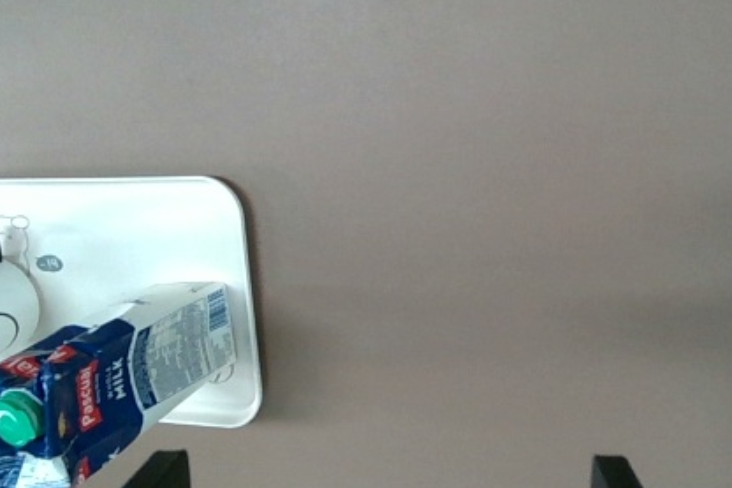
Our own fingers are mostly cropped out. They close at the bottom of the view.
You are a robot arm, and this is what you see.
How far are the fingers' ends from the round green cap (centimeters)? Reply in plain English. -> Right now, the round green cap is 33 centimeters from the gripper tips.
